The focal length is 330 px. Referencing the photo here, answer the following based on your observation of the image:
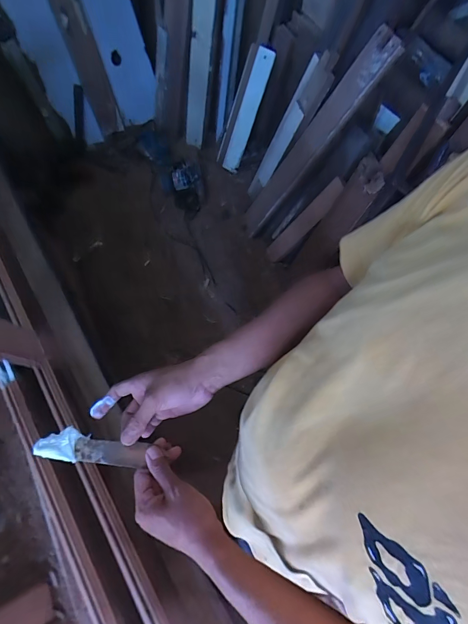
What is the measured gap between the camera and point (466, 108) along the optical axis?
92.3cm

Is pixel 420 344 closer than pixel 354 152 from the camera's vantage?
Yes

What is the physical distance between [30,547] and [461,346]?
1.361 m

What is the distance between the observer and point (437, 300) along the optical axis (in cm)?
21.5

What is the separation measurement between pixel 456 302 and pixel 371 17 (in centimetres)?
128.1

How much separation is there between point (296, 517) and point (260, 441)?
0.075 metres

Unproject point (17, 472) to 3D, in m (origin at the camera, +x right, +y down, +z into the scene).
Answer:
(-0.751, 0.559, 1.146)

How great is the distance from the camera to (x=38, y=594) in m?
1.000

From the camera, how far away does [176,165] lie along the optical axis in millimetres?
1910

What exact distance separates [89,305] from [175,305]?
0.380 metres

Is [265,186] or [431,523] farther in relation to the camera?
[265,186]

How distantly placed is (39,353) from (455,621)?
0.751m

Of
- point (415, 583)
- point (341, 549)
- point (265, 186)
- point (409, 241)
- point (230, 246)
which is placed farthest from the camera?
point (230, 246)

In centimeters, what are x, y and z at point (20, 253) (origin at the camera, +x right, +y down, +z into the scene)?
(-59.8, -16.4, 92.6)

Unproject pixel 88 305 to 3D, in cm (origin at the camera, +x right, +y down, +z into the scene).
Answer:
(-64.7, -2.8, 146.4)

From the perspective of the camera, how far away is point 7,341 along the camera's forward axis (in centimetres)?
62.5

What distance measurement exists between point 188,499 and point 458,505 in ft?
1.036

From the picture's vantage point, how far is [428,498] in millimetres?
175

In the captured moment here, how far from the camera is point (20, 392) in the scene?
69.2cm

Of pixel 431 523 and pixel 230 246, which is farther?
pixel 230 246

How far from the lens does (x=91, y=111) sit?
6.268ft

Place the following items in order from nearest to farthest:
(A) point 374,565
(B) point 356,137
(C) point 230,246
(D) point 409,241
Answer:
1. (A) point 374,565
2. (D) point 409,241
3. (B) point 356,137
4. (C) point 230,246

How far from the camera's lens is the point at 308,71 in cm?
113.5
